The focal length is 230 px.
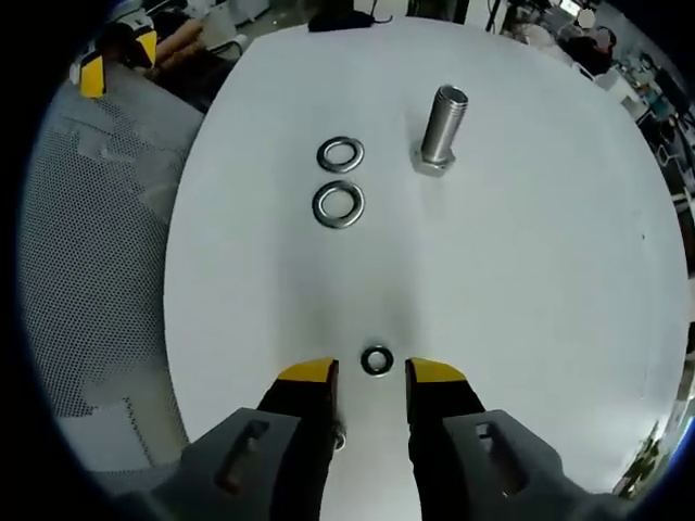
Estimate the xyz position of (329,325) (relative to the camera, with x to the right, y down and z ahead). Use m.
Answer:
(-0.021, 0.041, 0.138)

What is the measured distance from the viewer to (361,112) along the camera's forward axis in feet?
0.584

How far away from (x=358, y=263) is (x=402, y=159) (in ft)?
0.289

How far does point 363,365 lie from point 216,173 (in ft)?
0.665

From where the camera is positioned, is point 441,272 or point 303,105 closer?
point 441,272

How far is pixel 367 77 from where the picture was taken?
0.193 meters

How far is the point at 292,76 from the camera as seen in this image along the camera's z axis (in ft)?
0.659

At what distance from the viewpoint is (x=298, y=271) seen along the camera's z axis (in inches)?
5.77

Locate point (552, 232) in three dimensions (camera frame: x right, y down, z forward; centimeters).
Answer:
(16.2, -2.2, 14.8)

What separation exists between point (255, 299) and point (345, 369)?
0.250 ft

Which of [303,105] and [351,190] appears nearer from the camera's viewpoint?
[351,190]

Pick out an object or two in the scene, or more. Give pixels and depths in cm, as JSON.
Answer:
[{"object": "smaller washer", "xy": [377, 359], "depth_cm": 13.2}, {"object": "threaded stud", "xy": [442, 127], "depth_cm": 11.8}]

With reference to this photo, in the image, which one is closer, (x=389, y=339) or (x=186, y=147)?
(x=389, y=339)

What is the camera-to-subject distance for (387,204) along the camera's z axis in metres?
0.155

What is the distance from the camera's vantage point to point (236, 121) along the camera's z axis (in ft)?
0.613

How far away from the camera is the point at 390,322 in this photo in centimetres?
13.8

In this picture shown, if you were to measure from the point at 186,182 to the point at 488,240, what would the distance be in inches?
10.92

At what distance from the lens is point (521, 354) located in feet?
0.420
